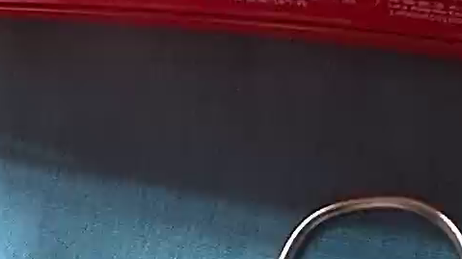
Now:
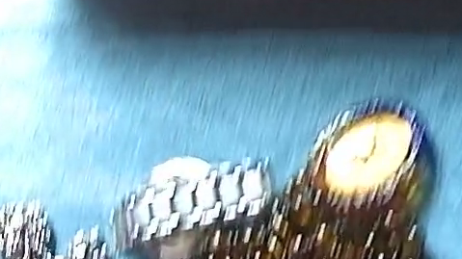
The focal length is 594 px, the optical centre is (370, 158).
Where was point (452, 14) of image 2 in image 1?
[429, 199]
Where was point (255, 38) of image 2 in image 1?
[146, 195]
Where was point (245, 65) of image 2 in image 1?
[133, 235]
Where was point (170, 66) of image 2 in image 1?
[40, 214]
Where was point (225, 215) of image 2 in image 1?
out of view
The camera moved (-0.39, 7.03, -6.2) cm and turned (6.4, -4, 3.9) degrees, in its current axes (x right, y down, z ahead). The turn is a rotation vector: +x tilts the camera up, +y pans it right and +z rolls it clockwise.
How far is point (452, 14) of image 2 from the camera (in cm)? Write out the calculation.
Match in image 1: (429, 199)
Lens distortion: small
With the camera's turn undone = (429, 199) rotated by (-6.4, 4, -3.9) degrees = (477, 262)
Shift in y = 262 − 14 = 248 px
Pixels from centre = 262 − 158 = 104 px
Depth = (focal length × move down − pixels from centre × move ahead) ÷ shift = (594 × 7.03 − 104 × (-6.2)) ÷ 248 = (4175.82 − (-644.8)) ÷ 248 = 4820.62 ÷ 248 = 19.4 cm
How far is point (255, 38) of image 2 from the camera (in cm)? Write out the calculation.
Match in image 1: (146, 195)
Lens distortion: too large to triangulate
Depth by eye ≈ 20.3 cm
